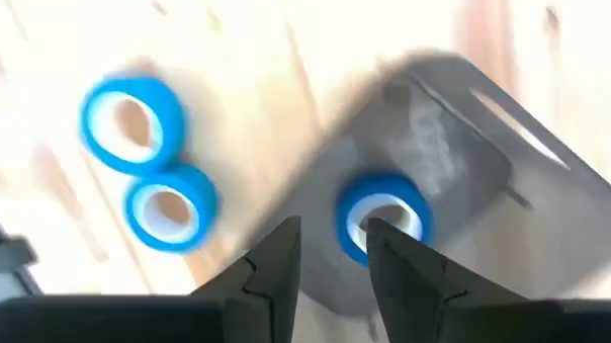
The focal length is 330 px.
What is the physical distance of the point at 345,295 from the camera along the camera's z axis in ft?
0.856

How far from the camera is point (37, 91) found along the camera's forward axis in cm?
22.5

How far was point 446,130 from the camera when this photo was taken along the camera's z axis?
213mm

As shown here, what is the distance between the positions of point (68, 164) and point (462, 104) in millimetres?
278

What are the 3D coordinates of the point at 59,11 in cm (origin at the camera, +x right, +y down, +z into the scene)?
(-15.5, -10.0, 20.7)

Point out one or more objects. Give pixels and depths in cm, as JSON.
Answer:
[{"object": "grey bin", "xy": [456, 152], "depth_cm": 21.7}]

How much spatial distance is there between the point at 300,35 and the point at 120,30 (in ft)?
0.374

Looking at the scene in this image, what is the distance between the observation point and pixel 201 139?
228 millimetres

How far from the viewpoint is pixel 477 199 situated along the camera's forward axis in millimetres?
227

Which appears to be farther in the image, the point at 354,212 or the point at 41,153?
the point at 41,153

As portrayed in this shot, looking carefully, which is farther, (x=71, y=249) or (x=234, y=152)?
(x=71, y=249)

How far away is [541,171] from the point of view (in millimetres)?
217

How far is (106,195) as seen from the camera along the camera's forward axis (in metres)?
0.248

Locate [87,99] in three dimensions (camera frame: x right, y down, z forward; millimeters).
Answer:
(-133, -44, 201)

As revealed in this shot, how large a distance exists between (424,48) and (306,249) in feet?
0.522

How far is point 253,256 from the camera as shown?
7.6cm

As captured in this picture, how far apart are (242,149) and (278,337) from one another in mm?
172

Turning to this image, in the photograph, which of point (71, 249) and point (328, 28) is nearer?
point (328, 28)
